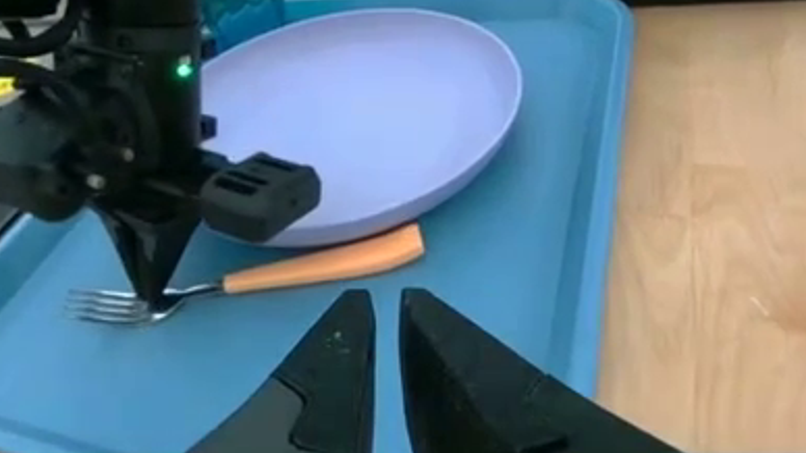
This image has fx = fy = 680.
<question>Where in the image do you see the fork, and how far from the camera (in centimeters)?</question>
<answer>246,273, 37.7 centimeters</answer>
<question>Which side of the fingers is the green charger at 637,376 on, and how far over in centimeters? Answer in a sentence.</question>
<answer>I can't find the green charger in this picture.</answer>
